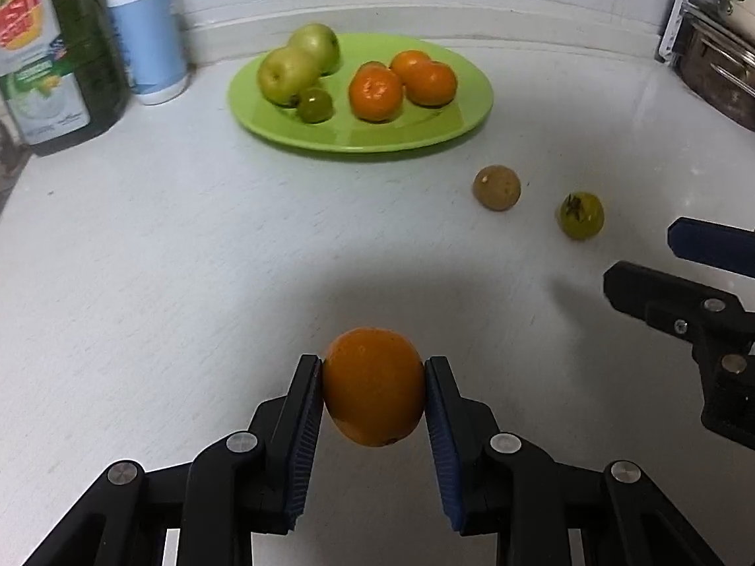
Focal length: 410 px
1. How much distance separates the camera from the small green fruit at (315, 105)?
around 0.278 m
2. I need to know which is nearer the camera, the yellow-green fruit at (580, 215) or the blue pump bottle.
the yellow-green fruit
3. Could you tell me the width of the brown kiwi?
around 0.031 m
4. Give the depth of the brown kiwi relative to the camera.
around 0.234 m
